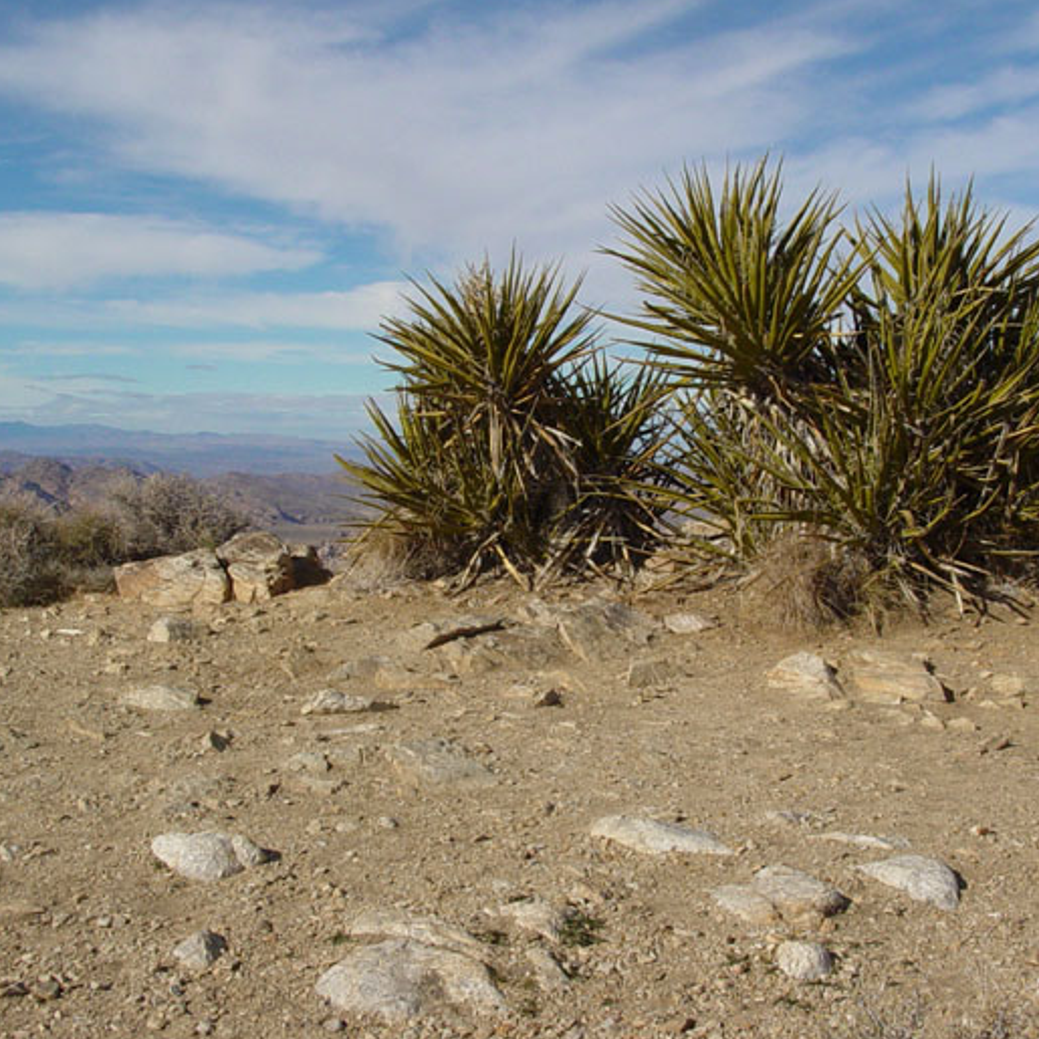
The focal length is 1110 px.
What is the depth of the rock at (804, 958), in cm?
333.2
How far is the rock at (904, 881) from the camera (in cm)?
392.7
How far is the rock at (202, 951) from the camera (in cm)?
340.2
